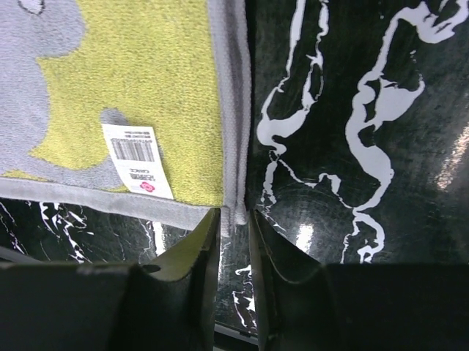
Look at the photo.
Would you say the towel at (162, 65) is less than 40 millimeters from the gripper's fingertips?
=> no
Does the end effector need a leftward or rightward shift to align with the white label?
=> left
